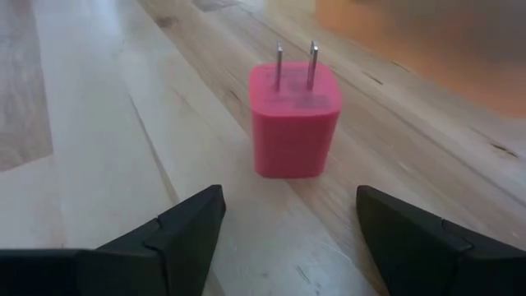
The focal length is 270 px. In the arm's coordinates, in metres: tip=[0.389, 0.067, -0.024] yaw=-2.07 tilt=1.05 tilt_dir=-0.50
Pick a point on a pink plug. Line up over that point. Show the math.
Pink plug: pixel (293, 119)
Going straight down, the gripper lands at: (290, 196)
Offset right in the image ≈ -0.002 m
Offset up in the image ≈ 0.009 m
Image right, in the arm's axes = (cos(yaw), sin(yaw)) = (cos(-2.07), sin(-2.07)) = (-0.479, -0.878)
Image up, in the arm's axes = (-sin(yaw), cos(yaw)) = (0.878, -0.479)
Move = offset right × image right + offset up × image up = -0.002 × (-0.479, -0.878) + 0.009 × (0.878, -0.479) = (0.009, -0.003) m
Target = tip + move = (0.389, 0.067) + (0.009, -0.003) = (0.398, 0.064) m
Length of the move = √(0.009² + (-0.003)²) = 0.009 m
Already lined up (within 0.02 m)? 0.009 < 0.02, so yes
